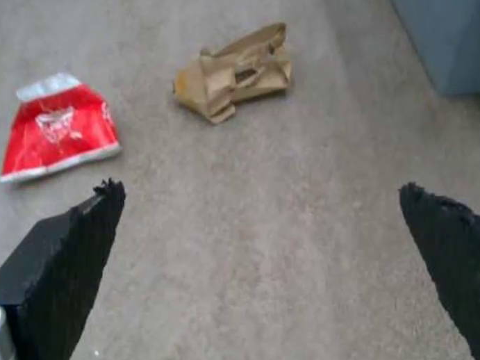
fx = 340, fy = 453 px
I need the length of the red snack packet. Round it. 0.14 m
